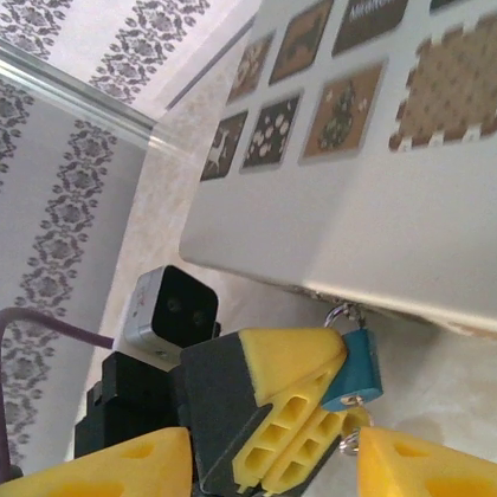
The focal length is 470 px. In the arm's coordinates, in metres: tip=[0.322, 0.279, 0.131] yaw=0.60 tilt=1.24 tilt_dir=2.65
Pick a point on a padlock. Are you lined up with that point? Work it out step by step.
Padlock: at (356, 362)
Spot straight below the gripper: (395, 467)
Error right in the image: about -0.031 m
Error up in the image: about 0.042 m
Image right, in the arm's axes = (cos(yaw), sin(yaw)) = (cos(0.60), sin(0.60)) = (0.825, 0.565)
Image up, in the arm's axes = (-sin(yaw), cos(yaw)) = (-0.565, 0.825)
Move = error right * image right + error up * image up = -0.031 * (0.825, 0.565) + 0.042 * (-0.565, 0.825) = (-0.049, 0.017) m
Goal = tip + move = (0.322, 0.279) + (-0.049, 0.017) = (0.273, 0.296) m
Distance to move = sqrt((-0.049)^2 + 0.017^2) = 0.052 m
Lined up (within 0.02 m)? 0.052 >= 0.02, so no
